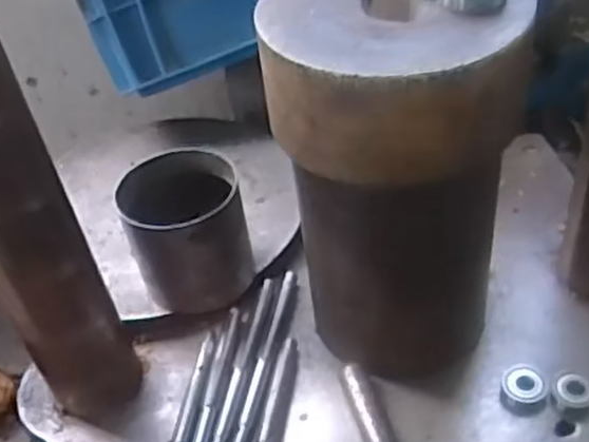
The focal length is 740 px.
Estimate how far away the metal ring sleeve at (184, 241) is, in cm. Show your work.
Opposite edges: (166, 151), (206, 313)
Actual span ≈ 12.6 cm
Span in pixels = √((206 - 166)² + (313 - 151)²) = 167 px
Depth = focal length × actual span / span in pixels = 740 × 12.6 / 167 = 55.8 cm
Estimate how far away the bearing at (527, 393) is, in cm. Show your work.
Opposite edges: (523, 364), (523, 415)
Actual span ≈ 3.5 cm
Span in pixels = 415 - 364 = 51 px
Depth = focal length × actual span / span in pixels = 740 × 3.5 / 51 = 50.8 cm
